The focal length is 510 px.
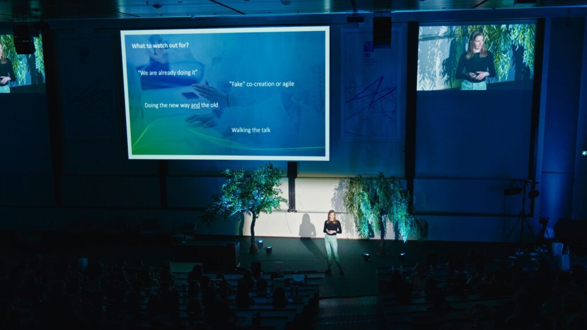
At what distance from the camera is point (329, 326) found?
7.63 metres

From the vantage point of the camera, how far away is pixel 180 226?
13.4 meters

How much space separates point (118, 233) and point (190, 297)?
22.7 feet

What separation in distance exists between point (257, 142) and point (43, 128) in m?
6.12

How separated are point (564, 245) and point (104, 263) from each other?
34.0 feet

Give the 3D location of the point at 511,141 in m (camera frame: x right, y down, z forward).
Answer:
(5.24, -0.56, 12.23)

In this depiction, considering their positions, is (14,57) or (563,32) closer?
(563,32)

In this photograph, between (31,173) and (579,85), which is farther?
(31,173)

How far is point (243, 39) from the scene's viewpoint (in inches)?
483

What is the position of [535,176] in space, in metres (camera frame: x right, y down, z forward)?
(5.77, 0.27, 12.12)

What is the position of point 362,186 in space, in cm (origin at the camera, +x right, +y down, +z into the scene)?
(160, 50, 1187)

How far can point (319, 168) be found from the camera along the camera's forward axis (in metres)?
13.0

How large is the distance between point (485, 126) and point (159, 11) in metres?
7.92

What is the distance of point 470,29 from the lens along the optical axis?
12.0 meters

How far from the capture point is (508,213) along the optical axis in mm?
12344

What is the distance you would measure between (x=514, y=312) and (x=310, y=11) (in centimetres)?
740

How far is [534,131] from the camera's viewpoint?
474 inches

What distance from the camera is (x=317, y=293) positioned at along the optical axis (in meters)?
8.83

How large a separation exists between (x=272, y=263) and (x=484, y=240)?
5.30 metres

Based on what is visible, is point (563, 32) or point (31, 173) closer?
point (563, 32)

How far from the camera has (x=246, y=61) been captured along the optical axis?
12.3 m
